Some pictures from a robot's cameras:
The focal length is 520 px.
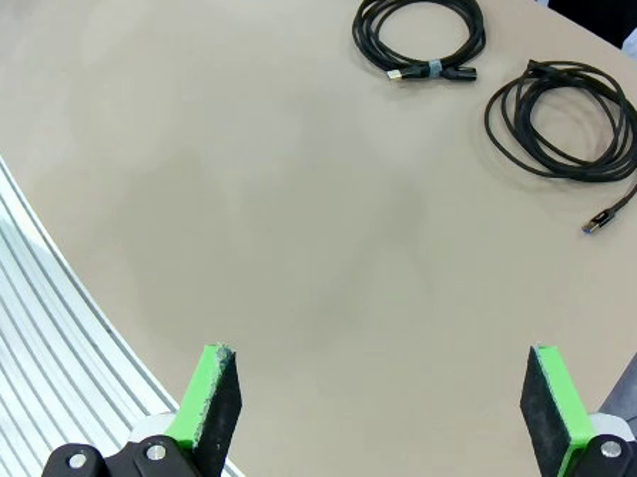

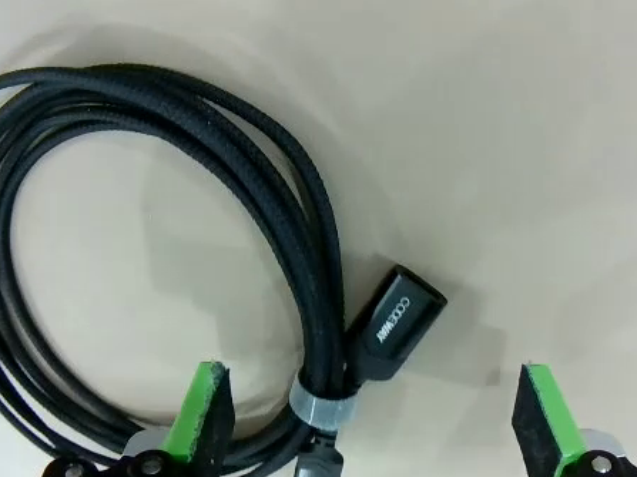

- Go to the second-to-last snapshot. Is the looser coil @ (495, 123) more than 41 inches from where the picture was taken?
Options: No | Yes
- No
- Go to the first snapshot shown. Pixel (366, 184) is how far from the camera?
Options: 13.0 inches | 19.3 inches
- 19.3 inches
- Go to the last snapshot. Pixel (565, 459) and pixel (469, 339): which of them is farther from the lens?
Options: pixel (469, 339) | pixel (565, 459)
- pixel (469, 339)
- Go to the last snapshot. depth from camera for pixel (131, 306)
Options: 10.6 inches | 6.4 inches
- 6.4 inches
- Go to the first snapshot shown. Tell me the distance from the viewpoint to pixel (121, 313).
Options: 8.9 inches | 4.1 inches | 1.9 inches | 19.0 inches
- 19.0 inches
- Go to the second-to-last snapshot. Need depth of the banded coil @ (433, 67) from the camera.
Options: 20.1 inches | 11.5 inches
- 20.1 inches
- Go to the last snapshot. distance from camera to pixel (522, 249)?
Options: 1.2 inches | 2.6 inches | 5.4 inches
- 5.4 inches
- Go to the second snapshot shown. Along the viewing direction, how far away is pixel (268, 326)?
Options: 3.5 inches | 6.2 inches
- 6.2 inches
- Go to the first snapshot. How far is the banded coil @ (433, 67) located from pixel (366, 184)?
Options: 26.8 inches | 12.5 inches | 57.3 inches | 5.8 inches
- 5.8 inches
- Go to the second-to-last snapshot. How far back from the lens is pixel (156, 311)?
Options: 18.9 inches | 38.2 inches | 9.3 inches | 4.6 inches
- 18.9 inches
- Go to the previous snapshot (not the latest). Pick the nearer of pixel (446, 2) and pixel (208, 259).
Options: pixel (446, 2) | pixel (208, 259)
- pixel (208, 259)
